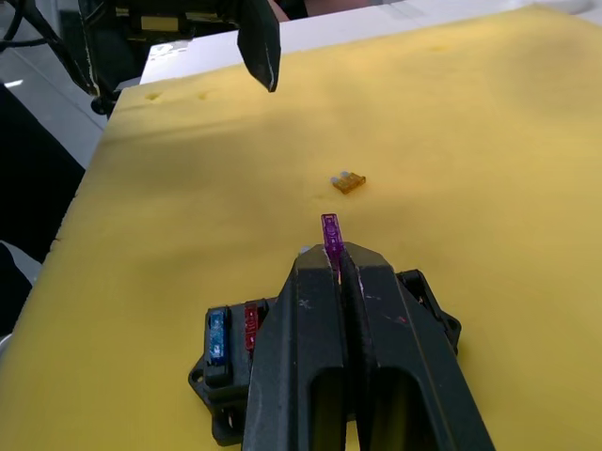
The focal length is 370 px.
**Where along the depth axis is the purple fuse, counting from the camera (mm)? Reply in plain English.**
From where the picture was taken, the purple fuse is about 100 mm away.

**Assess if pixel (406, 248) is at a larger distance from the camera than pixel (144, 119). Write 1 for yes and 0 for no.**
0

**Guess how far pixel (198, 367) is from the lens. Answer in mm. Reply in plain English.**
Relative to the camera, pixel (198, 367) sits at a depth of 143 mm.

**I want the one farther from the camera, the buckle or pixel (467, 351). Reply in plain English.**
I don't see a buckle.

